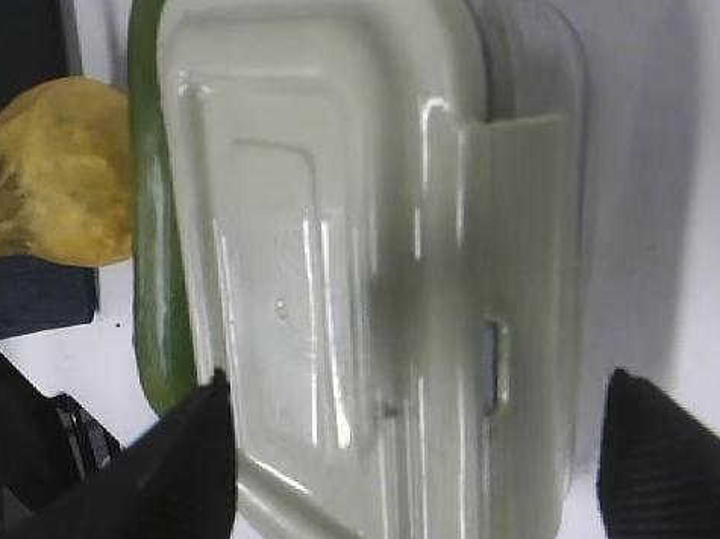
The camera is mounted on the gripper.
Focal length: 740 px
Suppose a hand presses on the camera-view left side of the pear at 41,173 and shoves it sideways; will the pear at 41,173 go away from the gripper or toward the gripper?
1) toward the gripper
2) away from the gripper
1
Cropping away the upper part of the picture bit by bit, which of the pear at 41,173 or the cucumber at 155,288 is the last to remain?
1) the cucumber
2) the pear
1
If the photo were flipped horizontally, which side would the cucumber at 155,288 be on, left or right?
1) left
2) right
2
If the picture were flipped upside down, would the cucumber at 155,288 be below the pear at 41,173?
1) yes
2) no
2
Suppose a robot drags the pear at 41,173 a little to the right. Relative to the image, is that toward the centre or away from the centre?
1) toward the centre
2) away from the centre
1
